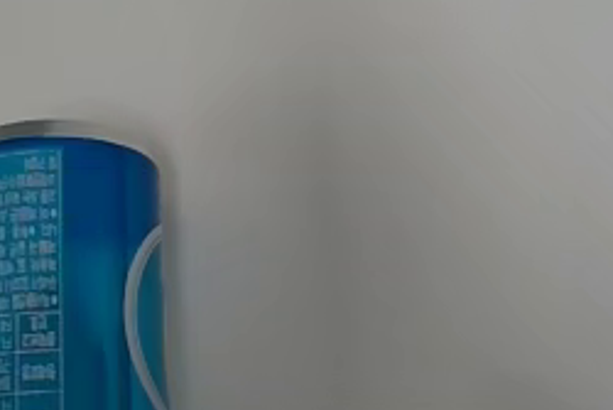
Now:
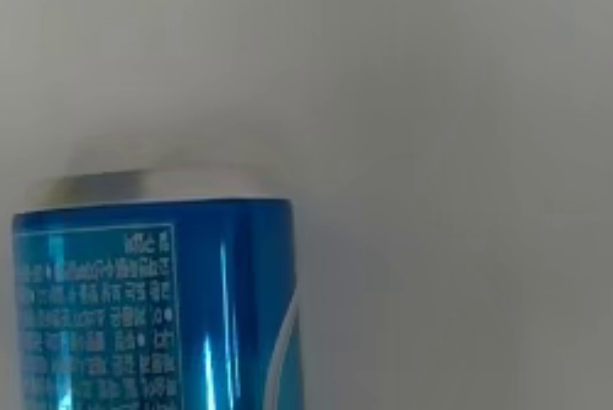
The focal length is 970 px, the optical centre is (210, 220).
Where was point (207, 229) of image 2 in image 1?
[85, 157]
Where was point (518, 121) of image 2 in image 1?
[338, 134]
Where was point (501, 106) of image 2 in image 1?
[325, 124]
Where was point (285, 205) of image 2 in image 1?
[151, 164]
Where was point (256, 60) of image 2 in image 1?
[144, 97]
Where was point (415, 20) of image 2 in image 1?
[262, 67]
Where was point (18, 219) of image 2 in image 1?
out of view
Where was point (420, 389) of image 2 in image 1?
[267, 336]
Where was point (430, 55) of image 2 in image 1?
[273, 90]
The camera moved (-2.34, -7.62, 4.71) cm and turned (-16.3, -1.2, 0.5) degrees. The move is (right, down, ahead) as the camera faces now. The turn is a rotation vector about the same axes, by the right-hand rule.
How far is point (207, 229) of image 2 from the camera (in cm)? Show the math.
In image 1: (85, 157)
Lens distortion: small
Without the rotation = (85, 157) rotated by (16.3, 1.2, -0.5) degrees = (97, -132)
Parallax in y = -132 - 229 = -361 px
Pixels from centre = -132 - 220 = -352 px
Depth = (focal length × move down - pixels from centre × move ahead) / parallax = (970 × (-7.62) - (-352) × 4.71) / (-361) = (-7391.4 - (-1657.92)) / (-361) = -5733.48 / (-361) = 15.9 cm
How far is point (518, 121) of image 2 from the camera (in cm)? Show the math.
In image 1: (338, 134)
Lens distortion: small
Without the rotation = (338, 134) rotated by (16.3, 1.2, -0.5) degrees = (366, -162)
Parallax in y = -162 - 121 = -283 px
Pixels from centre = -162 - 220 = -382 px
Depth = (focal length × move down - pixels from centre × move ahead) / parallax = (970 × (-7.62) - (-382) × 4.71) / (-283) = (-7391.4 - (-1799.22)) / (-283) = -5592.18 / (-283) = 19.8 cm
